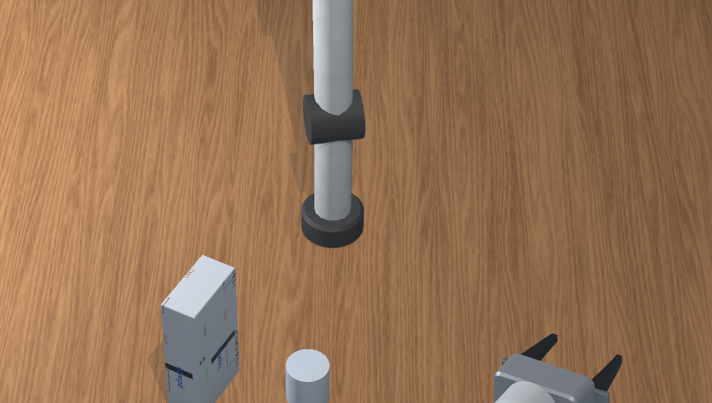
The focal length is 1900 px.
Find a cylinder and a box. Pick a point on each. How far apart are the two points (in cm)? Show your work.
Cylinder: at (307, 377), depth: about 212.8 cm
Box: at (201, 333), depth: about 205.9 cm
Difference in the image plane: about 12.6 cm
Depth difference = 212.8 - 205.9 = 6.9 cm
Straight-line distance = sqrt(difference in the image plane^2 + depth difference^2) = sqrt(12.6^2 + 6.9^2) = 14.4 cm
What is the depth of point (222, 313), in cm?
209.3
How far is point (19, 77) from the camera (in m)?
2.576
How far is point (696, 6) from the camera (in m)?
2.717
